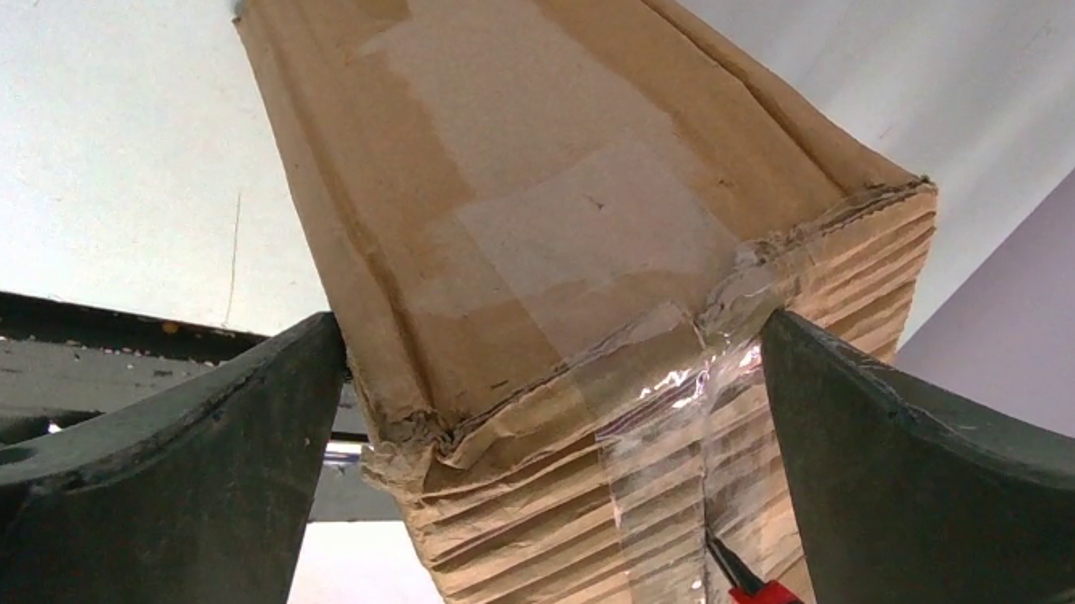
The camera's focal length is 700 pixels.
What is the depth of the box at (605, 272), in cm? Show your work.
True size ≈ 12.6 cm
Opposite edges: (350, 346), (926, 180)
Size in the image = sqrt((926 - 350)^2 + (346 - 180)^2) = 599 px
Depth = focal length * true size / size in the image = 700 * 12.6 / 599 = 14.7 cm
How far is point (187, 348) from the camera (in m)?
0.324
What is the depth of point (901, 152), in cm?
49.4
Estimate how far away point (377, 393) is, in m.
0.126
